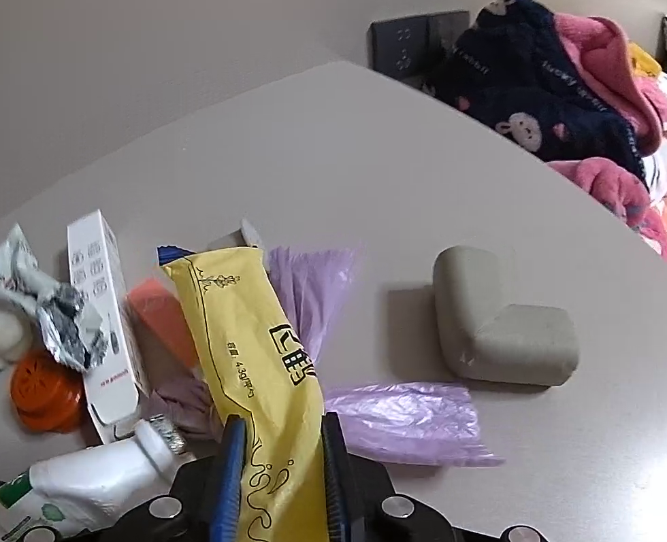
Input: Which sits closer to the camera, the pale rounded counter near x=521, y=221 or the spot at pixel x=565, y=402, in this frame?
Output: The spot at pixel x=565, y=402.
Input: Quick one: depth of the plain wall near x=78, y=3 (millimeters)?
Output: 236 millimeters.
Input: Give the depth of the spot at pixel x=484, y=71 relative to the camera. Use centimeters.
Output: 41.7 centimeters.
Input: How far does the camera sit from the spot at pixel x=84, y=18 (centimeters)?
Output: 24.8 centimeters.
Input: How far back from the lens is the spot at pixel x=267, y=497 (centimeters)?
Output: 9.6 centimeters.
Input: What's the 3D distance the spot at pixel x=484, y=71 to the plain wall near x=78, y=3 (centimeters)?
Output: 40.8 centimeters.
